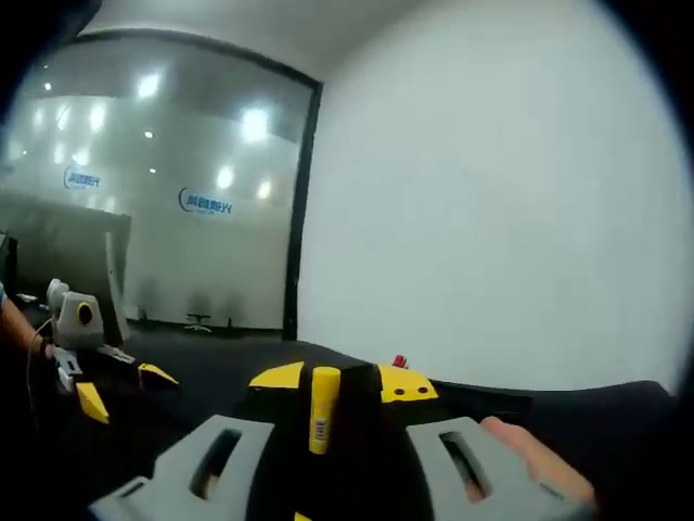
The camera sees the upright glue stick near (321,407) at a depth of 0.203 metres.
From the viewpoint of this photo, the spot at pixel (531,304) is 0.331 metres away.
The Euclidean distance from the upright glue stick near (321,407) to the spot at pixel (194,173) measures 0.989 metres.
The distance from the camera to the spot at pixel (194,173) comes out to 0.777 metres.
Relative to the camera, the spot at pixel (440,104) sits at a depth of 0.542 metres.
